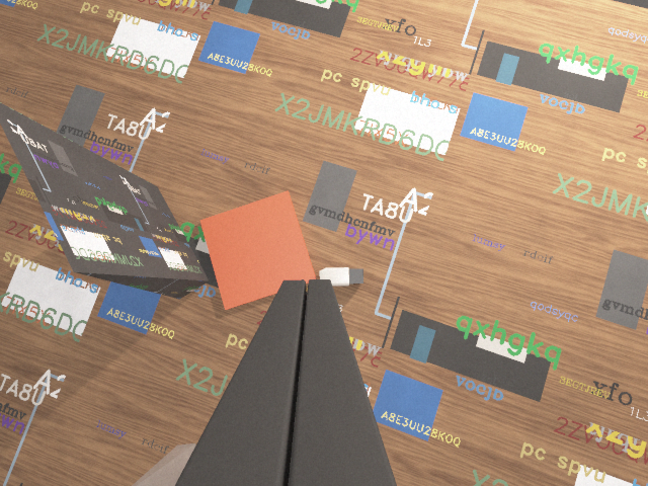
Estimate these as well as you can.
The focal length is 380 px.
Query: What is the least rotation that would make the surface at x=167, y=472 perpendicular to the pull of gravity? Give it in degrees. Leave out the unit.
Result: 80
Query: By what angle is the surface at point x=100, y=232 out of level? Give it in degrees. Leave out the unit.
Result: 90
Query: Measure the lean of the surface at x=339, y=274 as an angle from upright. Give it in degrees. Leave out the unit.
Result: 89
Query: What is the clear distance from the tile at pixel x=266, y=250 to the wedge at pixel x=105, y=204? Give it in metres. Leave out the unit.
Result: 0.010
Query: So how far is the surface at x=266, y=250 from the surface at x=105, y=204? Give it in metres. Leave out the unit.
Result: 0.155
